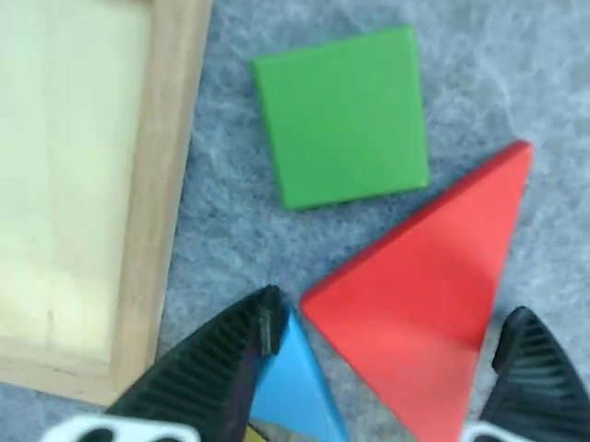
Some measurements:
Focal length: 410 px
What would you say the width of the green square at pixel [341, 115] is? No need to be exact.
approx. 34 mm
Of the green square at pixel [341, 115] and the light blue triangle at pixel [290, 387], which one is farther from the camera?
the light blue triangle
